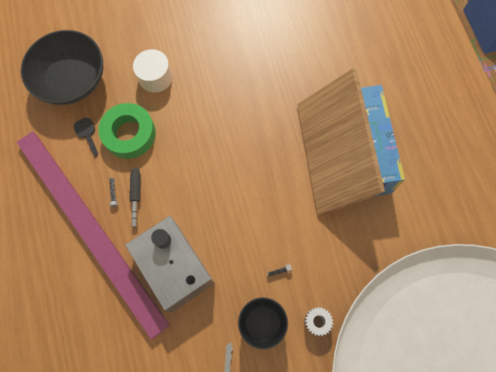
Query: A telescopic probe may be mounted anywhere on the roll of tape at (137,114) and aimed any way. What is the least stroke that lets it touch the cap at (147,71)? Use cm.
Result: 2.8
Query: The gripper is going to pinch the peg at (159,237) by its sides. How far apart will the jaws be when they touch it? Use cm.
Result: 1.7
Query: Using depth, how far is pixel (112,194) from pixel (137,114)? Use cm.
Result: 9.7
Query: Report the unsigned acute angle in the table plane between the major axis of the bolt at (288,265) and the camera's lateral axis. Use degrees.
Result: 17
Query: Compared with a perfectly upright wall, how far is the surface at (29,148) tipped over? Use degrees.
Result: 90
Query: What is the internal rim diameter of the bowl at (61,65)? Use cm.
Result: 9.2
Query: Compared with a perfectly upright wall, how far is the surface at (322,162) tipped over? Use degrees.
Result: 39
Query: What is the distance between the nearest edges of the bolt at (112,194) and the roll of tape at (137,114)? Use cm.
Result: 2.6
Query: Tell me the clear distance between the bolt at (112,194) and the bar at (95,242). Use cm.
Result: 2.1
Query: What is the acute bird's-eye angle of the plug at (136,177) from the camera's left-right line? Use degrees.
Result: 87
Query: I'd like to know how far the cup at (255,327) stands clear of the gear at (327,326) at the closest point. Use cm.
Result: 2.0
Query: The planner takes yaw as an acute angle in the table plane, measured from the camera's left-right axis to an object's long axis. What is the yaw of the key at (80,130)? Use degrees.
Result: 64
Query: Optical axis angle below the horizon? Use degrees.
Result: 73
